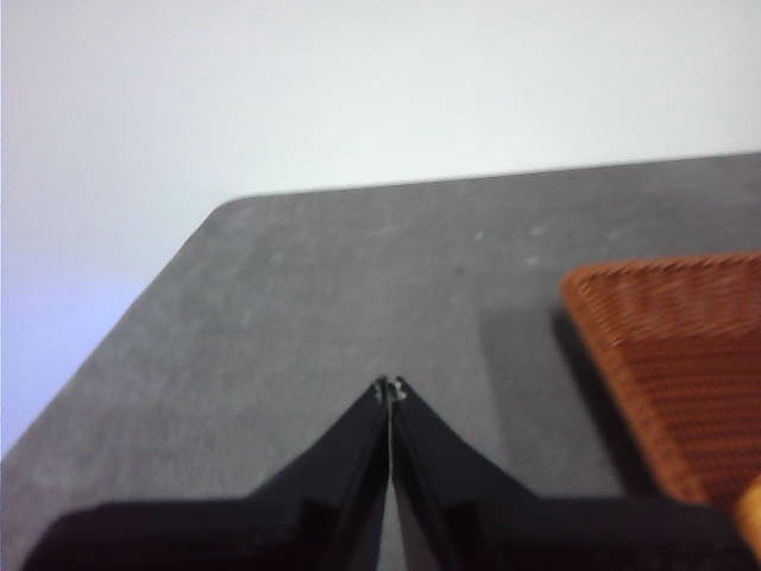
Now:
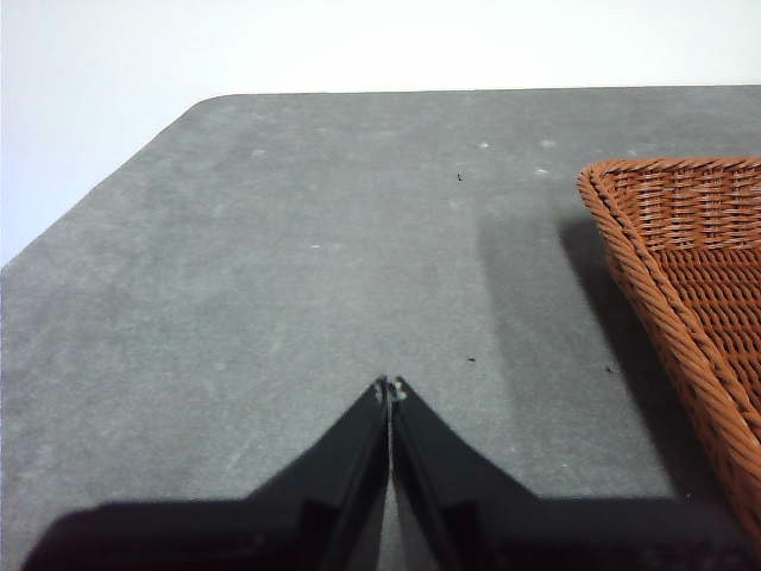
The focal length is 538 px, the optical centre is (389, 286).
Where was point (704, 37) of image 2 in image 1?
[674, 117]
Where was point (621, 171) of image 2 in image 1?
[599, 275]
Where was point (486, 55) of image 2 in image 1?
[476, 147]
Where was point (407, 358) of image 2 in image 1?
hidden
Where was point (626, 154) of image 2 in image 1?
[607, 241]
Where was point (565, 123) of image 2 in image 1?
[552, 208]
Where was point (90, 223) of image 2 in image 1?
[134, 339]
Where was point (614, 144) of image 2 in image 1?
[597, 228]
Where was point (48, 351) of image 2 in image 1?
[110, 471]
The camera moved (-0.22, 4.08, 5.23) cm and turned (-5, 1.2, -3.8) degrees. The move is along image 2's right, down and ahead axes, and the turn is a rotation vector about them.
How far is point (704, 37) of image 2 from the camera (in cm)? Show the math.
Match in image 1: (674, 117)
Lens distortion: small
Without the rotation = (674, 117) rotated by (5, -1.2, 3.8) degrees = (680, 86)
Parallax in y = 86 - 37 = 49 px
Pixels from centre = 86 - 286 = -200 px
Depth = (focal length * move down - pixels from centre * move ahead) / parallax = (538 * 4.08 - (-200) * 5.23) / 49 = (2195.04 - (-1046)) / 49 = 3241.04 / 49 = 66.1 cm
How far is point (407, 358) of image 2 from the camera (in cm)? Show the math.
Match in image 1: hidden, so can't triangulate
Depth by eye: about 30.3 cm
